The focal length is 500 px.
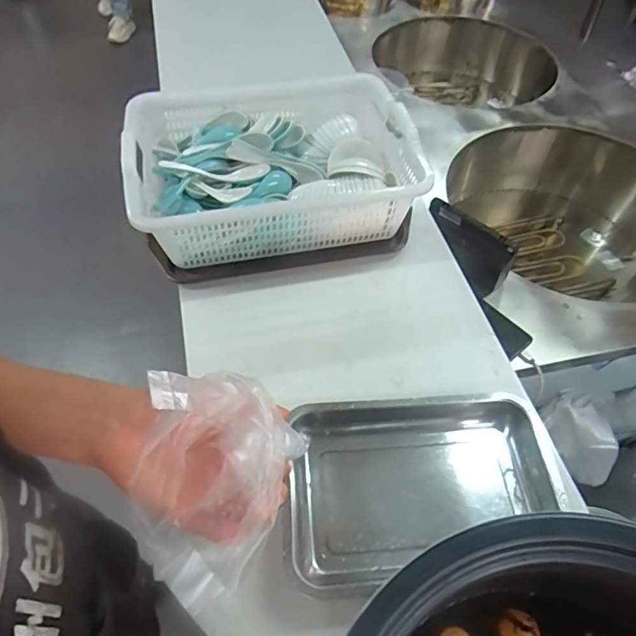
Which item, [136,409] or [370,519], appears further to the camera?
[370,519]

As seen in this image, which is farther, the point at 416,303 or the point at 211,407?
the point at 416,303

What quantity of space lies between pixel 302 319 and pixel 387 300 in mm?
132

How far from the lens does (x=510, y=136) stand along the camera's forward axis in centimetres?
129.5

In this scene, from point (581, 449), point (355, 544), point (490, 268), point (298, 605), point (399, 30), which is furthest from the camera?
point (399, 30)

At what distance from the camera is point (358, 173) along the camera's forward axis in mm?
770

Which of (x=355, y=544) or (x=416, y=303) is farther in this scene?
(x=416, y=303)

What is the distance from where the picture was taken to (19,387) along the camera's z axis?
0.36 m

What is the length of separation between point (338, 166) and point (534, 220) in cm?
75.1

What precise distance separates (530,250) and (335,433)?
88.1 centimetres

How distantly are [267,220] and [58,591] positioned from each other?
1.644 ft

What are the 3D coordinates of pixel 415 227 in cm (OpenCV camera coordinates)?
(16.9, -15.6, 86.4)

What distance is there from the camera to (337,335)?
28.60 inches

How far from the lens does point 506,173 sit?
1.41 metres

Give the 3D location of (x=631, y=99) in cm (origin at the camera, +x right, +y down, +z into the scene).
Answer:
(86.0, -60.0, 137.2)

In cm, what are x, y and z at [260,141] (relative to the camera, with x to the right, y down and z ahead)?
(-9.4, -28.9, 82.0)

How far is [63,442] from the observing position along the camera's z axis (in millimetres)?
348

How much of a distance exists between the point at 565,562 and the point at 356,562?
10.10 inches

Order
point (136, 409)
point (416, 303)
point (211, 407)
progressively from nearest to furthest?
point (211, 407) → point (136, 409) → point (416, 303)

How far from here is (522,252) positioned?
1269 millimetres

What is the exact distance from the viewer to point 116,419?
0.35 meters

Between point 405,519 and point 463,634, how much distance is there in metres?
0.19

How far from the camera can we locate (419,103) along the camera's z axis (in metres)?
1.31
